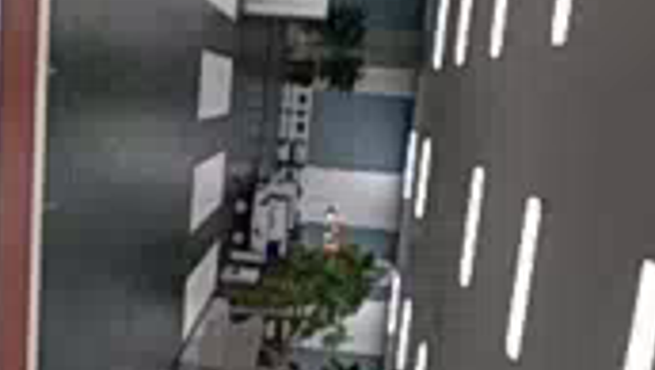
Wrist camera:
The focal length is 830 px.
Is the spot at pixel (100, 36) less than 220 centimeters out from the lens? No.
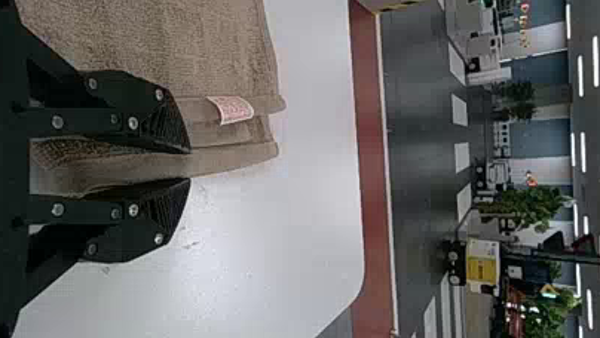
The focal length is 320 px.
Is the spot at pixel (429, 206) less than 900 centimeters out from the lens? Yes.
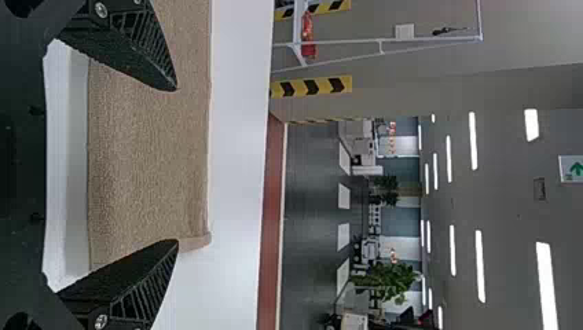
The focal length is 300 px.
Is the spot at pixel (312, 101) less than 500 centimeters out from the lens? Yes.
